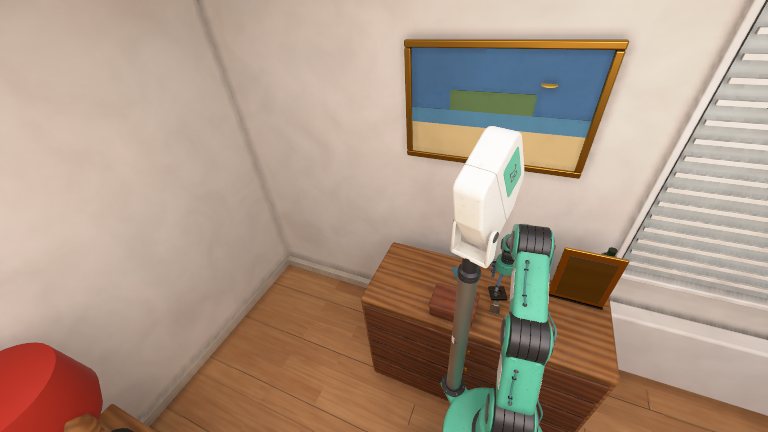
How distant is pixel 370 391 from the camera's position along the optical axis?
87.00 inches

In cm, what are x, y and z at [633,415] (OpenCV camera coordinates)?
(154.9, 123.8, 198.8)

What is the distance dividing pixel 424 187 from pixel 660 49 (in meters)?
1.241

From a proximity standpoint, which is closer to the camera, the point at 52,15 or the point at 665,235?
the point at 52,15

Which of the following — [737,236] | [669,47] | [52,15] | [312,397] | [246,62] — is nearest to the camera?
[669,47]

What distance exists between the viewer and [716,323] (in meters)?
1.815

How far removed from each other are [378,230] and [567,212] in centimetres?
128.2

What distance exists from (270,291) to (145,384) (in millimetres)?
1087

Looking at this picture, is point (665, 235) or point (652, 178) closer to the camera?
point (652, 178)

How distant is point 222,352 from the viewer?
2517mm

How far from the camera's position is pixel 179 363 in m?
2.297

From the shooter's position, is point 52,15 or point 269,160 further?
point 269,160

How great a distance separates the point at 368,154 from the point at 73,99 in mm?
1471

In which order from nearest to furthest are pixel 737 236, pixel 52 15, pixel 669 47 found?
1. pixel 669 47
2. pixel 52 15
3. pixel 737 236

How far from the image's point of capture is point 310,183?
247.3 centimetres

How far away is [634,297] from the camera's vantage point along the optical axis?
6.323 ft

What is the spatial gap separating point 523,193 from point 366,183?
1.013 meters

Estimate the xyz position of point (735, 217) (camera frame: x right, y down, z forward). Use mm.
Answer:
(1564, 7, 1425)

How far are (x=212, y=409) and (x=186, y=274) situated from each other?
0.940m

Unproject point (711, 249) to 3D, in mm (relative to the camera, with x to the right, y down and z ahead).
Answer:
(1602, 164, 1566)

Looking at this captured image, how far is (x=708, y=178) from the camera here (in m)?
1.378

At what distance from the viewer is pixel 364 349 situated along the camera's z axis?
2.453 meters

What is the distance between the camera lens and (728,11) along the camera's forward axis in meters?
1.100
